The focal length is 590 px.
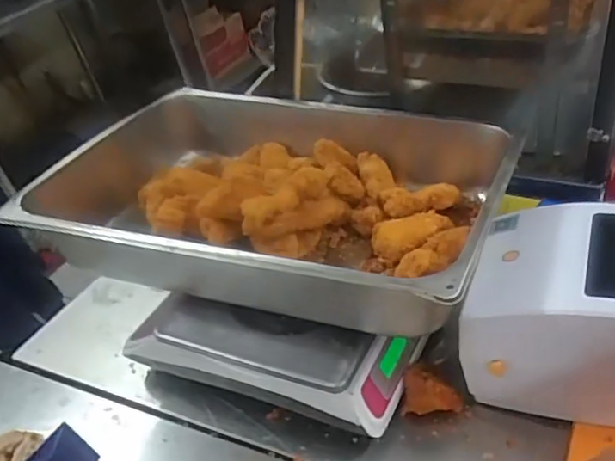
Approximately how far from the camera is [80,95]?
9.131ft

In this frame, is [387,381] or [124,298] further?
[124,298]

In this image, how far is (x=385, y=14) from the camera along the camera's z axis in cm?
71.1

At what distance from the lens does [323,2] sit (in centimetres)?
128.3

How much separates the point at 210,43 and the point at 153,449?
212.5 cm

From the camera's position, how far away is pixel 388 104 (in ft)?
2.473

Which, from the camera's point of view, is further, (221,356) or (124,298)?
(124,298)

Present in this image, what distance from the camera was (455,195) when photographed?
2.250 ft

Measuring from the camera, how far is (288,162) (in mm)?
805

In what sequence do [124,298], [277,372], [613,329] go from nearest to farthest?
1. [613,329]
2. [277,372]
3. [124,298]

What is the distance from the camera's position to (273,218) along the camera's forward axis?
649 millimetres

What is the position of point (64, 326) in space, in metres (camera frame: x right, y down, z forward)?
(-0.315, 0.132, 0.842)

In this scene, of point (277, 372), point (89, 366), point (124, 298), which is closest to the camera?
point (277, 372)

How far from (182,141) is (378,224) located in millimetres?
362

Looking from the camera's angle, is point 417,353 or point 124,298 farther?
point 124,298

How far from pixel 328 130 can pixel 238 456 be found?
0.421m

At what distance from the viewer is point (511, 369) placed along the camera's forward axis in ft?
1.772

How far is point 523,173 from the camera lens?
744mm

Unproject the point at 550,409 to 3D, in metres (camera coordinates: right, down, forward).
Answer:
(0.251, 0.185, 0.560)

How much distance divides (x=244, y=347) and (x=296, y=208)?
16.2cm

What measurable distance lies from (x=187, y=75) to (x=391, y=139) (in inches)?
80.51

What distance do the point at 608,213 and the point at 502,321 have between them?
0.543 feet

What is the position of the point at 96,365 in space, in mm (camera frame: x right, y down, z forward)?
(-253, 170, 773)
